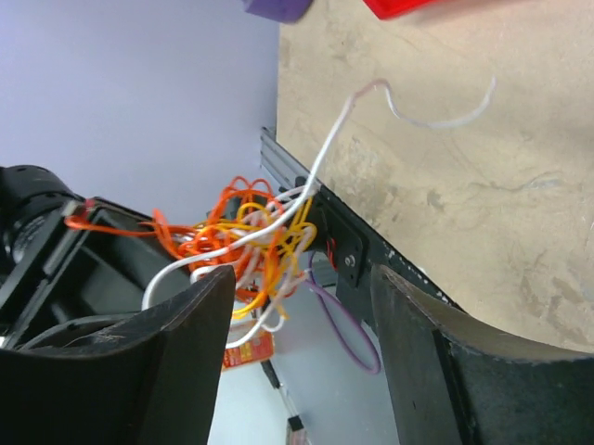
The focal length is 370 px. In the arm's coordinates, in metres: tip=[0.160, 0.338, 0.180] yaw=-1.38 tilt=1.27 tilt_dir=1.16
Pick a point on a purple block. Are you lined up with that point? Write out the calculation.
Purple block: at (277, 14)
Going straight down, the gripper lands at: (575, 228)
Gap right in the image ≈ -0.392 m
Gap up in the image ≈ 0.188 m
Image right, in the arm's axes = (cos(yaw), sin(yaw)) = (cos(-1.38), sin(-1.38)) = (0.190, -0.982)
Image up, in the arm's axes = (-sin(yaw), cos(yaw)) = (0.982, 0.190)
Move = gap right × image right + gap up × image up = -0.392 × (0.190, -0.982) + 0.188 × (0.982, 0.190) = (0.110, 0.421) m
New position = tip + move = (0.160, 0.338) + (0.110, 0.421) = (0.270, 0.759) m
Length of the move = √(0.110² + 0.421²) = 0.435 m
Lined up (within 0.02 m)? 0.435 ≥ 0.02, so no
